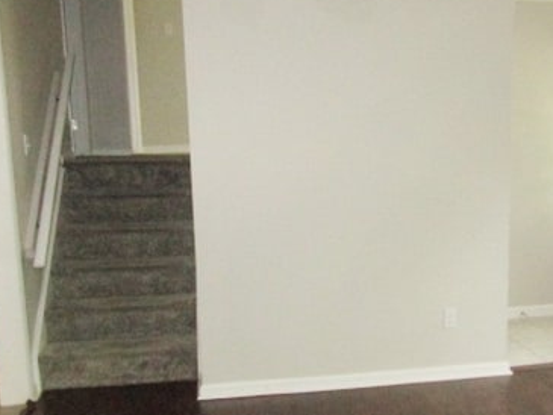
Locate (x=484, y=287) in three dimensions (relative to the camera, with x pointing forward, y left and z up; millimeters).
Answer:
(3499, -1216, -465)

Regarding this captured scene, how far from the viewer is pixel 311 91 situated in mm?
3323

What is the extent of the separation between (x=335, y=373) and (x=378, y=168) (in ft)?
3.88

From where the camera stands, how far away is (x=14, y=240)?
136 inches

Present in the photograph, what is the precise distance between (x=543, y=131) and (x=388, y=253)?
189cm

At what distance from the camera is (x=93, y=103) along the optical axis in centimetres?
629

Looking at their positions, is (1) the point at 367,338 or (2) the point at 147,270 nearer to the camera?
(1) the point at 367,338

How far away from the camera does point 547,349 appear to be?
3895 mm

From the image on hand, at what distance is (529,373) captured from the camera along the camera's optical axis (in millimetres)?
3534

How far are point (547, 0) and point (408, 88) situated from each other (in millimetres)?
1738

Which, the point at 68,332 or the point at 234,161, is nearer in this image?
the point at 234,161

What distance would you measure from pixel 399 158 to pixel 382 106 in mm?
294

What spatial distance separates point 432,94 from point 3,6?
234 centimetres

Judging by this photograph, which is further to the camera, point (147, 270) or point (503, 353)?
point (147, 270)

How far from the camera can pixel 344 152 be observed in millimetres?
3370

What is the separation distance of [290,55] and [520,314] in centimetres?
276

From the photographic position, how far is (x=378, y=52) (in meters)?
3.33

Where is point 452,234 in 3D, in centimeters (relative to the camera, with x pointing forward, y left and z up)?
(346, -101, -15)

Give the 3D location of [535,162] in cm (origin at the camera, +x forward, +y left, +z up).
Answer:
(447, -194, 34)

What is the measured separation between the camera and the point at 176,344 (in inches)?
150

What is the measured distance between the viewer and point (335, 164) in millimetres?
3372
